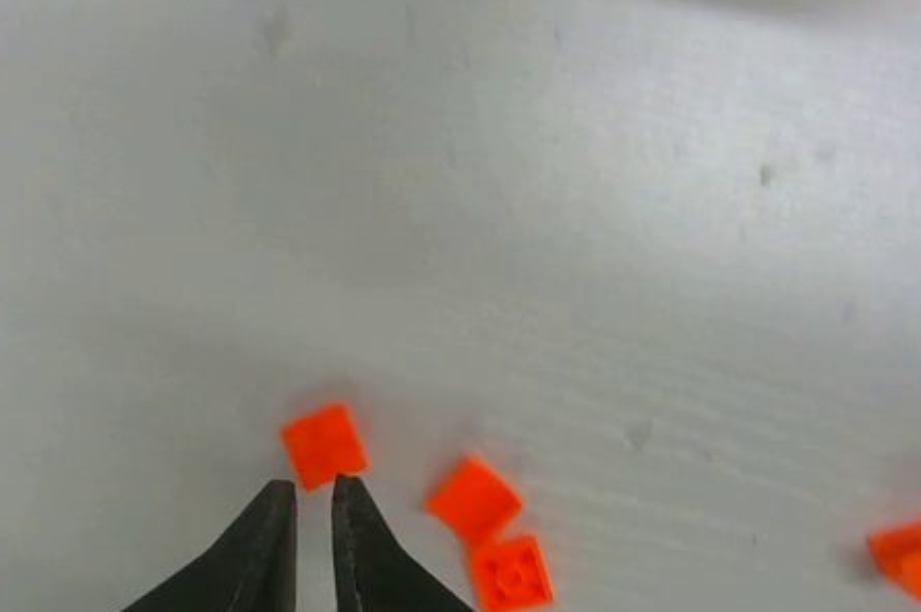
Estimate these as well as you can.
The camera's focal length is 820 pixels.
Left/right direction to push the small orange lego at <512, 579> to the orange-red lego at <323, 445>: left.
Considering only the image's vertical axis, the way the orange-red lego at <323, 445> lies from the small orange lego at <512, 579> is up.
